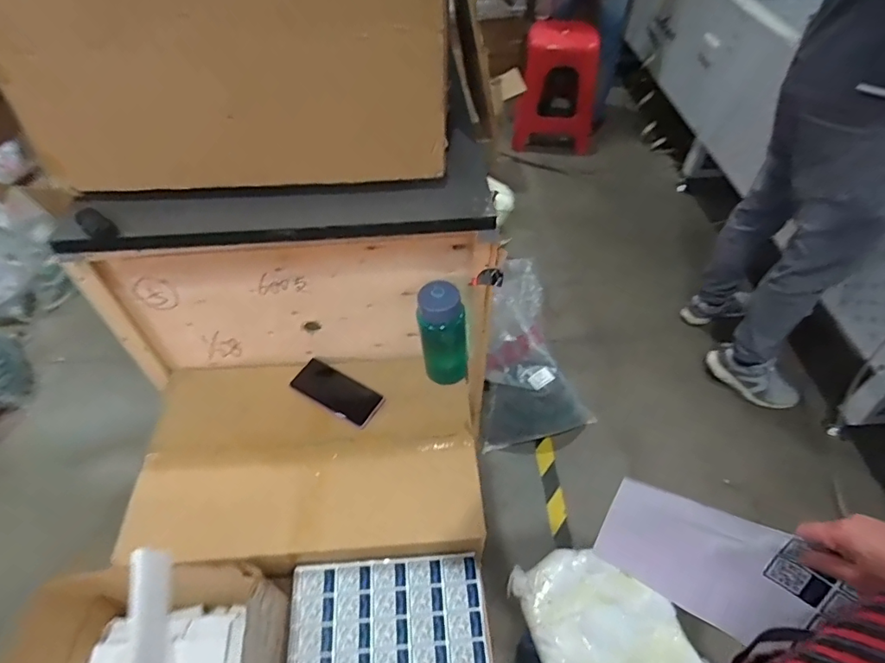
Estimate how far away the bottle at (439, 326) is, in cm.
86.2
